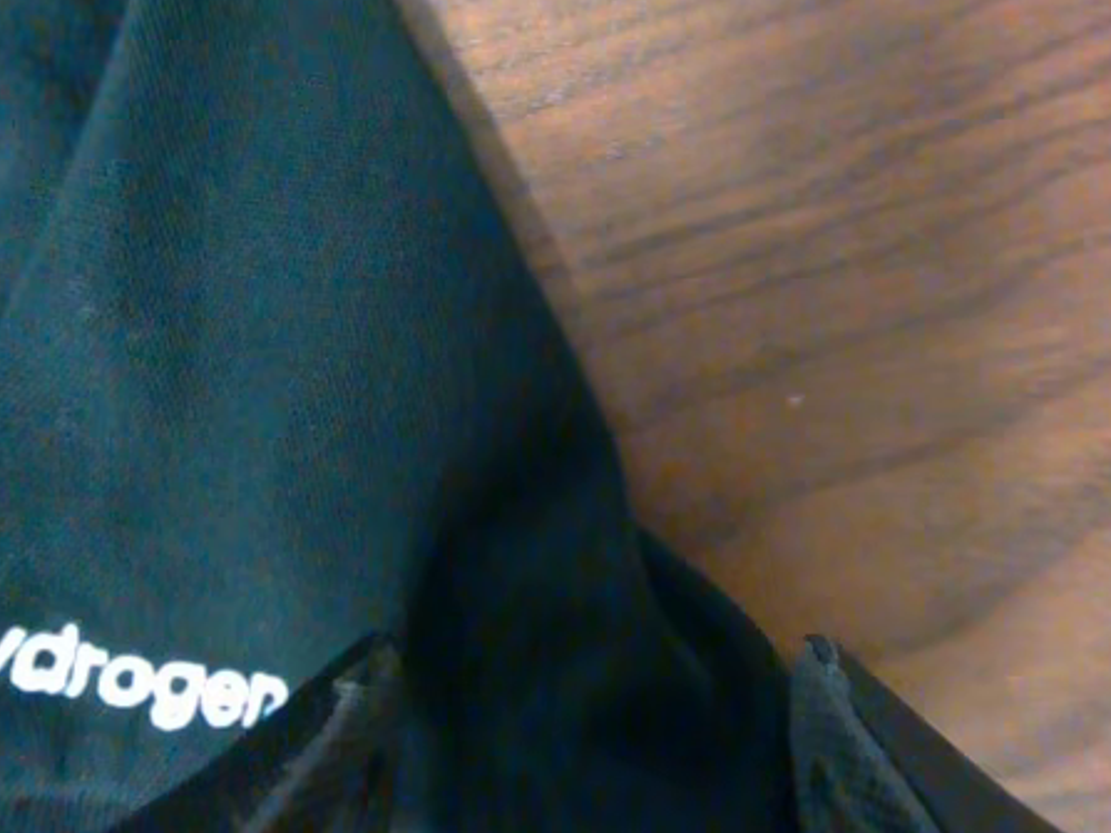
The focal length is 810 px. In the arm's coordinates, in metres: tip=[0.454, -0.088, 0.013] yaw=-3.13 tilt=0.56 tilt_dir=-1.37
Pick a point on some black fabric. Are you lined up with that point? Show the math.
Black fabric: pixel (212, 443)
Where the gripper would land: (612, 670)
Error right in the image ≈ -0.056 m
Error up in the image ≈ 0.031 m
Image right, in the arm's axes = (cos(yaw), sin(yaw)) = (cos(-3.13), sin(-3.13)) = (-1.000, -0.012)
Image up, in the arm's axes = (-sin(yaw), cos(yaw)) = (0.012, -1.000)
Move = error right · image right + error up · image up = -0.056 · (-1.000, -0.012) + 0.031 · (0.012, -1.000) = (0.056, -0.030) m
Target = tip + move = (0.454, -0.088) + (0.056, -0.030) = (0.510, -0.118) m
Length of the move = √(0.056² + (-0.030)²) = 0.064 m
Lined up (within 0.02 m)? 0.064 ≥ 0.02, so no
